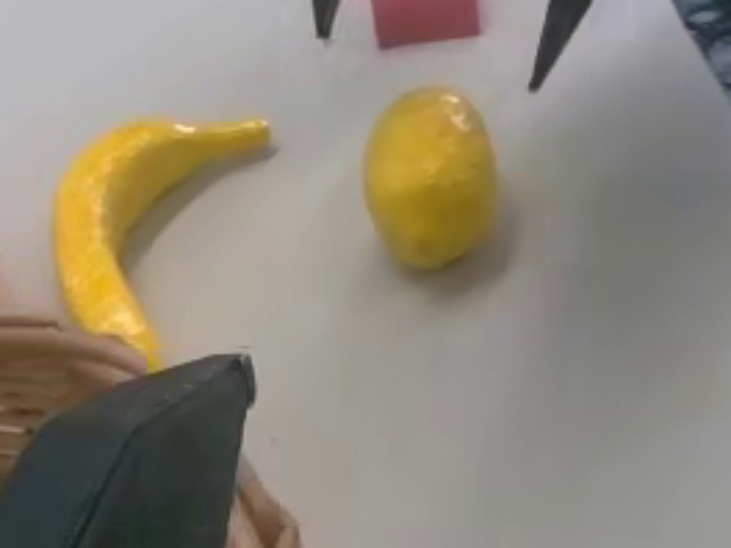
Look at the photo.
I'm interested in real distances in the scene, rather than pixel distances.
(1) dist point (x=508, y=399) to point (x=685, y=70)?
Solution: 7.8 in
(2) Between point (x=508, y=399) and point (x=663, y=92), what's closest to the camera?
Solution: point (x=508, y=399)
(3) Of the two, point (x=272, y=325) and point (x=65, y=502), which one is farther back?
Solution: point (x=272, y=325)
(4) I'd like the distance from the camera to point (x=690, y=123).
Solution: 17.2 in
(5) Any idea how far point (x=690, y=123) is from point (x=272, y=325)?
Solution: 7.3 in
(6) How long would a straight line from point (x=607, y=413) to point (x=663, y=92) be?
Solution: 7.0 in
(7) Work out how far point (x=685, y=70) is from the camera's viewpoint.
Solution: 18.3 in
